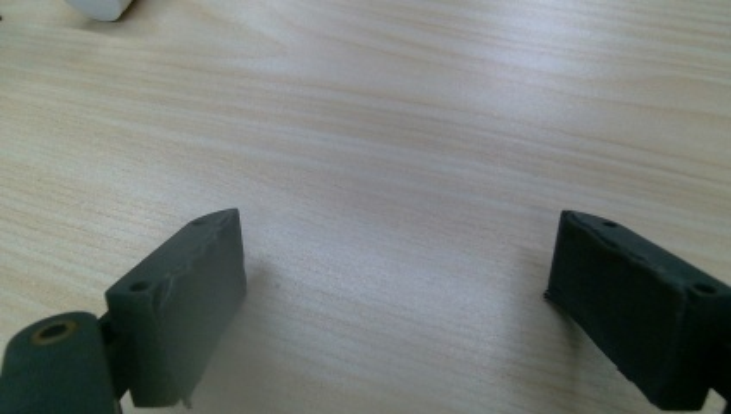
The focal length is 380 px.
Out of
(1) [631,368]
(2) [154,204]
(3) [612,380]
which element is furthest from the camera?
(2) [154,204]

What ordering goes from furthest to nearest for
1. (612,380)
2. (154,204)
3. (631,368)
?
(154,204) → (612,380) → (631,368)

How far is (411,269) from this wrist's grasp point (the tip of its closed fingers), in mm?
14

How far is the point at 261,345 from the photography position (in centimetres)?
9.6

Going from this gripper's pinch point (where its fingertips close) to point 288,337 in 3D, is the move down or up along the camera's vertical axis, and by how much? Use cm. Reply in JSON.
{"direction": "down", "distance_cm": 2.8}

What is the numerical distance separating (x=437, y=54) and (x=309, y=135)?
0.063 meters

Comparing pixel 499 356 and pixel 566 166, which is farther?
pixel 566 166

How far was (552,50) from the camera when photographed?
0.149m

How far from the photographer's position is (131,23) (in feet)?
0.510

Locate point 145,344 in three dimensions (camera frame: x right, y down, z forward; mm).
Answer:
(-34, 21, 58)

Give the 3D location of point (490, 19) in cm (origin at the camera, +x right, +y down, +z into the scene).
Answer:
(5.3, -7.9, 15.8)

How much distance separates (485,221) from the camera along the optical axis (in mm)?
114

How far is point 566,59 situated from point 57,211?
187 mm

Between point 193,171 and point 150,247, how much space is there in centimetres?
2.7

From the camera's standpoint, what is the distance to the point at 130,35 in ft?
0.498

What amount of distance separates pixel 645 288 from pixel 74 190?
0.151 m

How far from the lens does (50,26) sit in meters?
0.154

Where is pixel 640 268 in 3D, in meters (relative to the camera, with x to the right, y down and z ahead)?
(0.048, 0.011, 0.065)

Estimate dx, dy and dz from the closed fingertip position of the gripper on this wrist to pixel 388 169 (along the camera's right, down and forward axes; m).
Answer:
(-0.001, -0.018, 0.010)

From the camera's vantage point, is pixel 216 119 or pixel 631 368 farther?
pixel 216 119

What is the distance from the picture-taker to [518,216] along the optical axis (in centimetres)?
11.5

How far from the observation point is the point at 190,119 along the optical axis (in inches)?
5.17

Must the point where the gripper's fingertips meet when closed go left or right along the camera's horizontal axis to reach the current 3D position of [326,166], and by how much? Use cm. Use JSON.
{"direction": "left", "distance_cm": 2.1}

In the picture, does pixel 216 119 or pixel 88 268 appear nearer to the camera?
pixel 88 268

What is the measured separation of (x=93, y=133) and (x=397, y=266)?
0.113 meters

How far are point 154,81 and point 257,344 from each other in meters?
0.106

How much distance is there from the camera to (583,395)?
0.092 meters
